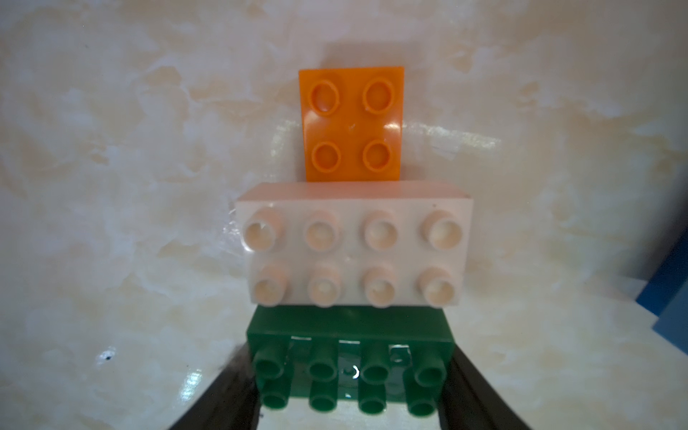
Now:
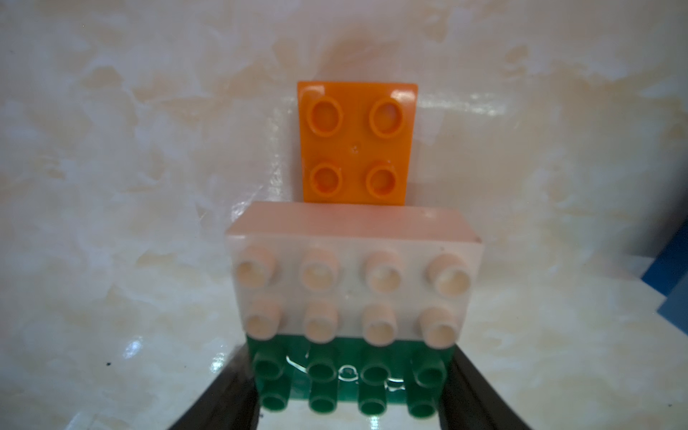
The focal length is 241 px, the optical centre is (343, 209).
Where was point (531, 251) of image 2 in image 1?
[536, 267]
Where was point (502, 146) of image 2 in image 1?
[514, 167]
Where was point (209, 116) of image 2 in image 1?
[254, 118]
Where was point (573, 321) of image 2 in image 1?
[573, 340]
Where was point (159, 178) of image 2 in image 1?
[198, 171]
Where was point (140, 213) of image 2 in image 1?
[173, 202]
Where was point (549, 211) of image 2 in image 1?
[553, 230]
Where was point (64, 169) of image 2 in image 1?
[109, 155]
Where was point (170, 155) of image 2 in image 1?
[212, 150]
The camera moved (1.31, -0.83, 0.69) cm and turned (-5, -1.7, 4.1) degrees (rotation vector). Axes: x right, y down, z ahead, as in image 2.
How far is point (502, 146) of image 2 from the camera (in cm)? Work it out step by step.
In image 1: (514, 167)
Lens distortion: small
With the camera's turn undone = (514, 167) rotated by (5, 1.7, -4.1) degrees = (525, 131)
Shift in x = 525 - 502 = 23 px
Pixels from centre = 525 - 343 = 182 px
Depth = (focal length * move right - pixels from centre * move ahead) / shift = (241 * 1.31 - 182 * 0.69) / 23 = (315.71 - 125.58) / 23 = 190.13 / 23 = 8.3 cm
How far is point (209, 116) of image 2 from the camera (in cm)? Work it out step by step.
In image 1: (254, 118)
Lens distortion: small
With the camera's turn undone = (254, 118) rotated by (5, 1.7, -4.1) degrees = (252, 101)
Shift in x = 252 - 209 = 43 px
Pixels from centre = 252 - 343 = -91 px
Depth = (focal length * move right - pixels from centre * move ahead) / shift = (241 * 1.31 - (-91) * 0.69) / 43 = (315.71 - (-62.79)) / 43 = 378.5 / 43 = 8.8 cm
